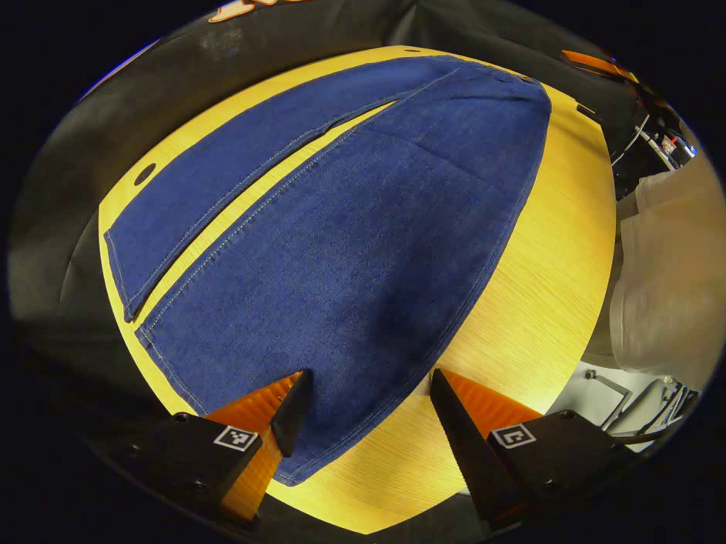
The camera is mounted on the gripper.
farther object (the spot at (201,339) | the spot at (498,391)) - The spot at (201,339)
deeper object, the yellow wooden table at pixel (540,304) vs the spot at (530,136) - The spot at (530,136)
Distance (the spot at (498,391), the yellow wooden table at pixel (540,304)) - 7 centimeters
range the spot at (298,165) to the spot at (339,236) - 10 centimeters
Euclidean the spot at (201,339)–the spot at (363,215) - 16 centimeters
